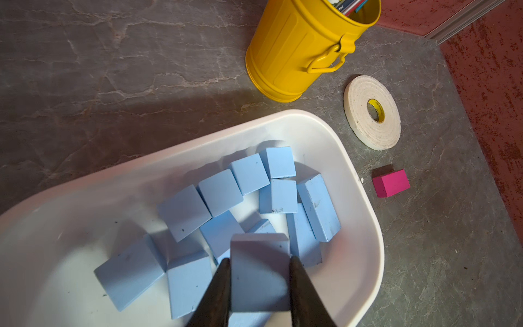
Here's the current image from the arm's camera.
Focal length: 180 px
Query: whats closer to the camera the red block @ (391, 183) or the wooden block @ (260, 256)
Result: the wooden block
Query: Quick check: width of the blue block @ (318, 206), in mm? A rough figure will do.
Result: about 30 mm
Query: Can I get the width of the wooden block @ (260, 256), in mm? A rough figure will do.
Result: about 26 mm
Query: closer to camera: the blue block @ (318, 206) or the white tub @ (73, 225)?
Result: the white tub
